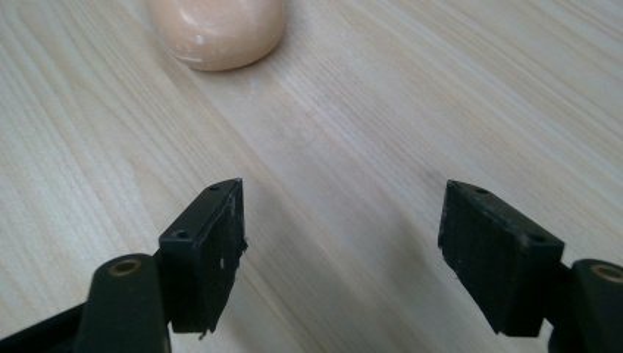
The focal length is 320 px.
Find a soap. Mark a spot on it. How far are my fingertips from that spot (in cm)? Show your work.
Where the fingertips would meet: pixel (336, 194), depth ≈ 11.2 cm
Soap: pixel (215, 30), depth ≈ 11.8 cm
Forward = object depth - fingertip depth = 11.8 - 11.2 = 0.6 cm
Right of the fingertips ≈ -4.4 cm
Down from the fingertips ≈ -6.1 cm
Total distance = √(forward² + right² + down²) = √(0.6² + (-4.4)² + (-6.1)²) = 7.5 cm
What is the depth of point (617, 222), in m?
0.121
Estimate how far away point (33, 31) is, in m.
0.148
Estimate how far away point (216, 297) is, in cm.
7.3
